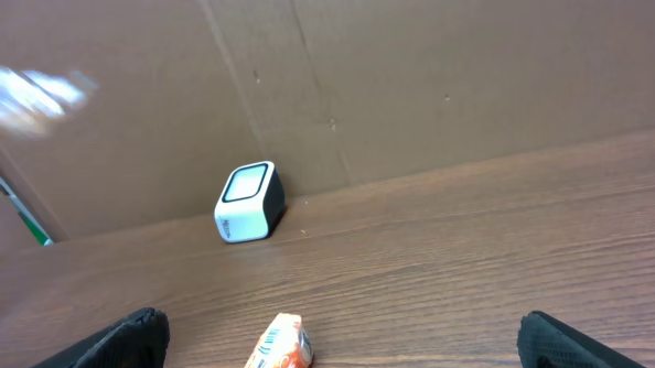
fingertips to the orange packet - 21.5cm
